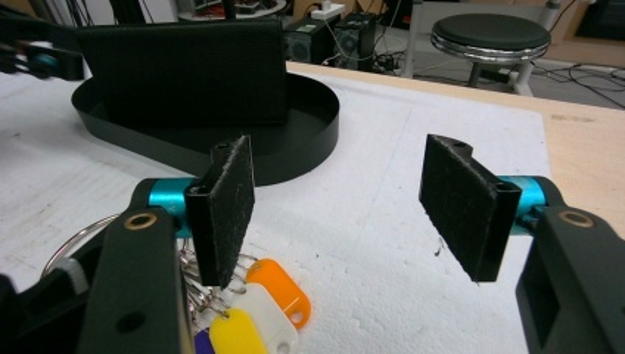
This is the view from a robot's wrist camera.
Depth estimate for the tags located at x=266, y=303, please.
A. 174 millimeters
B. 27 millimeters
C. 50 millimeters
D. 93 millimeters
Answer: A
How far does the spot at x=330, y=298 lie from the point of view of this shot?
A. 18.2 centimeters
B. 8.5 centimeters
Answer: A
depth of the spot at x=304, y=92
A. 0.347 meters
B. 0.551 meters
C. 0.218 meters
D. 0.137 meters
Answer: A
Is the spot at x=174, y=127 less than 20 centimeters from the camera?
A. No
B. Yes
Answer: A
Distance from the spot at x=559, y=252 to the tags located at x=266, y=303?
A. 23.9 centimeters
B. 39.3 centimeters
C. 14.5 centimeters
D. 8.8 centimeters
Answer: C
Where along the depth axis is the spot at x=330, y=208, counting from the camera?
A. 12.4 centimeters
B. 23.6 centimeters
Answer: B
